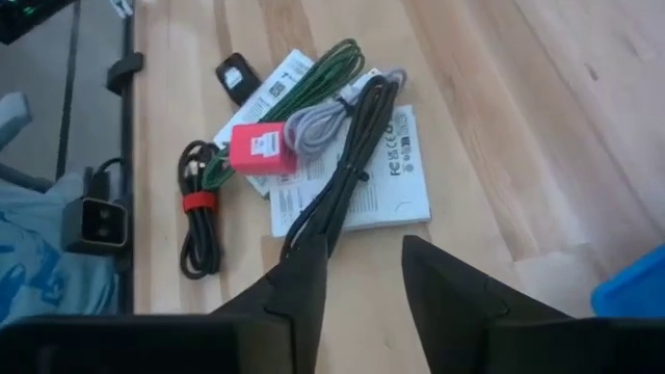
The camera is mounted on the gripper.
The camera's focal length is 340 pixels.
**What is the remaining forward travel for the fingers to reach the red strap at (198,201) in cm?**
16.7 centimeters

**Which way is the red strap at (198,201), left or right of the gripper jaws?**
Left

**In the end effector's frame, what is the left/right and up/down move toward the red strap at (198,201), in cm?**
12.5 centimeters to the left; 5.4 centimeters down

